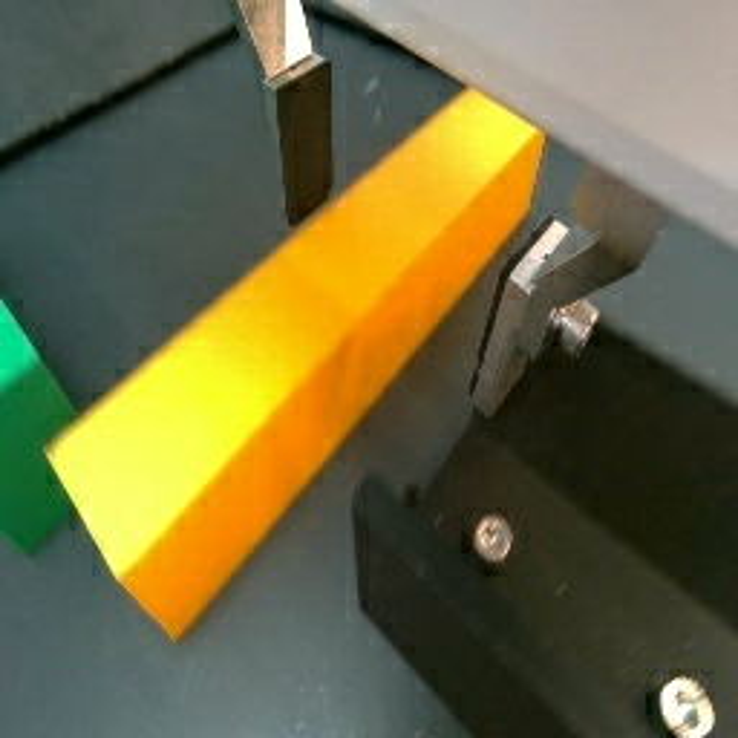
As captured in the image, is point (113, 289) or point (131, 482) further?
point (113, 289)

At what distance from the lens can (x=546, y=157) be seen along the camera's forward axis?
0.243 meters

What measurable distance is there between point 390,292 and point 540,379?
0.050 meters

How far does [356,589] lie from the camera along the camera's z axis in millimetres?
132

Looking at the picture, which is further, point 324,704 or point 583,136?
point 324,704

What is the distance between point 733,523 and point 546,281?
0.224 feet

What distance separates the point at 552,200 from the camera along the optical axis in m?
0.223

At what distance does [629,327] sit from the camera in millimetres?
180

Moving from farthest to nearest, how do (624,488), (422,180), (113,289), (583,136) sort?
(113,289) → (422,180) → (624,488) → (583,136)

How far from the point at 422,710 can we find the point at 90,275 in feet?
0.633

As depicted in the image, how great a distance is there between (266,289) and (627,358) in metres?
0.106

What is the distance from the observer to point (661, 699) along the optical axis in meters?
0.105

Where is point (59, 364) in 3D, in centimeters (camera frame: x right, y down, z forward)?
(-12.0, -0.2, 17.9)

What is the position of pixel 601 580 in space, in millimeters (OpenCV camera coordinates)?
(67, 43, 124)

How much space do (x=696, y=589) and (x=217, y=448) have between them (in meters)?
0.129

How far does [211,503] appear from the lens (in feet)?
0.369

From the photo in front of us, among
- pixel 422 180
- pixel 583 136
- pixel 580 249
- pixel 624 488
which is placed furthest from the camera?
pixel 422 180

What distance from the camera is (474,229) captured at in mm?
173

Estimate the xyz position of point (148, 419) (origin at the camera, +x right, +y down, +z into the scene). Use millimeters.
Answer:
(-55, 9, 118)

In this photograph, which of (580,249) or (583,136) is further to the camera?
(580,249)

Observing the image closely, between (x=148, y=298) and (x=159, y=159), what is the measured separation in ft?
0.290

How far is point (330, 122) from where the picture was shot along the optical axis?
16.7 centimetres

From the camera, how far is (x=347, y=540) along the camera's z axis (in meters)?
0.139
